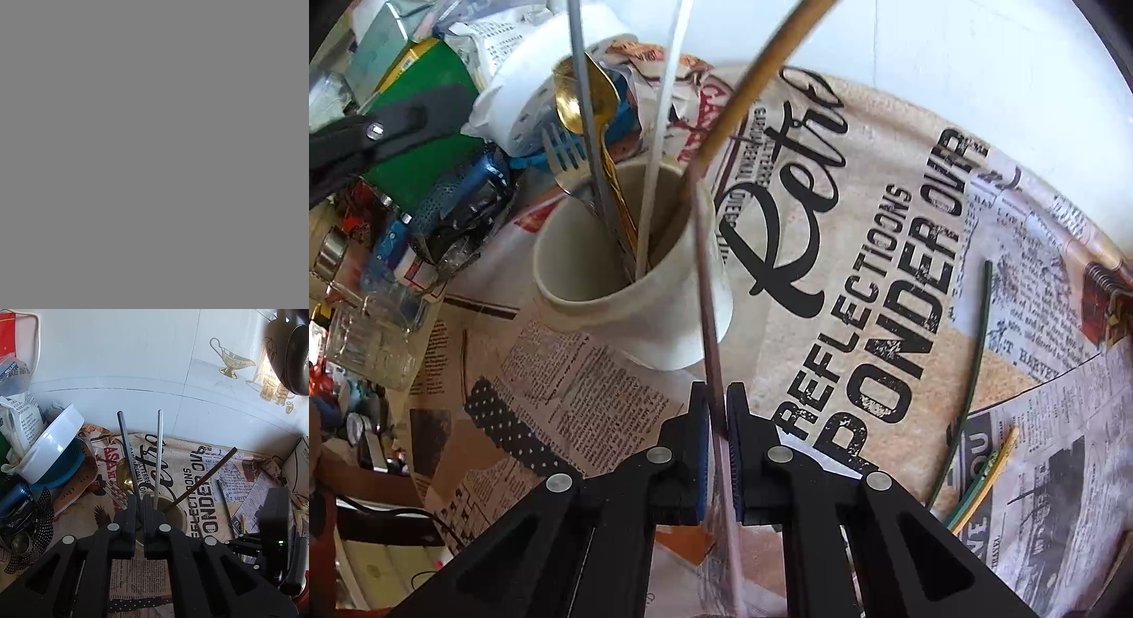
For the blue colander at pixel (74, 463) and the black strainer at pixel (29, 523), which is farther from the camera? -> The blue colander.
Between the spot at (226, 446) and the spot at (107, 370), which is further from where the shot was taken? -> The spot at (226, 446).
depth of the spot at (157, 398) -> 0.307m.
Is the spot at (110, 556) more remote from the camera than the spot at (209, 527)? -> Nope.
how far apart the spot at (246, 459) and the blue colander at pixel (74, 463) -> 0.490m.
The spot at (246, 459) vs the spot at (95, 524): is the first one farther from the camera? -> Yep.
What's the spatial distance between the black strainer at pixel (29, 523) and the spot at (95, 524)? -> 0.134m.
